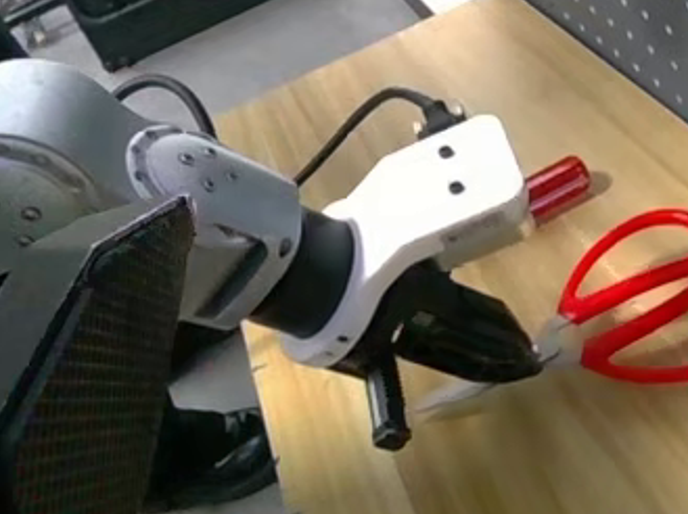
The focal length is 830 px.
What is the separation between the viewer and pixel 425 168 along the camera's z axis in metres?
0.314

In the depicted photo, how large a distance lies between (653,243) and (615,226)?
0.067 feet

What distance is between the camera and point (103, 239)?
0.083 m

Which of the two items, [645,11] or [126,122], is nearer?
[126,122]

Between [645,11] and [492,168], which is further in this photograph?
[645,11]

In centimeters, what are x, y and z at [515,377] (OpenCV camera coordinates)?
(7.5, 5.2, 36.3)

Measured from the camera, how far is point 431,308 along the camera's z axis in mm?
330

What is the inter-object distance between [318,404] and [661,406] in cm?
16.2

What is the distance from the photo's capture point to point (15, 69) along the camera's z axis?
26.4 centimetres

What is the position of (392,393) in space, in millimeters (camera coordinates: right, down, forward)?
(19, 54, 339)

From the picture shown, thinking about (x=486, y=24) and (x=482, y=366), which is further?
(x=486, y=24)

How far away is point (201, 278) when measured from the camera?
30.1cm

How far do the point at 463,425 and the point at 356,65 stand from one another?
1.254ft

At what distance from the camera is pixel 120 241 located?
0.084 metres

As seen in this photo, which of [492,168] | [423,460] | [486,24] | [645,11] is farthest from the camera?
[486,24]

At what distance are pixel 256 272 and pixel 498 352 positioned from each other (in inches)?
4.46

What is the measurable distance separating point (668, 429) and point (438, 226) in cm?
13.4

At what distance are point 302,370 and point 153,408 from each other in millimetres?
352

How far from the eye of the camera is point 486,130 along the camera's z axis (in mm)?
309

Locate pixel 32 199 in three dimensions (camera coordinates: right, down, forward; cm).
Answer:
(-9.5, -1.8, 25.8)

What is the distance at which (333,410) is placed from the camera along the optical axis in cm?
41.3

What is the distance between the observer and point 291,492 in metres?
0.390

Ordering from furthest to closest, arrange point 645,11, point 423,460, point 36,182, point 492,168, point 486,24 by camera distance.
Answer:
point 486,24 → point 645,11 → point 423,460 → point 492,168 → point 36,182
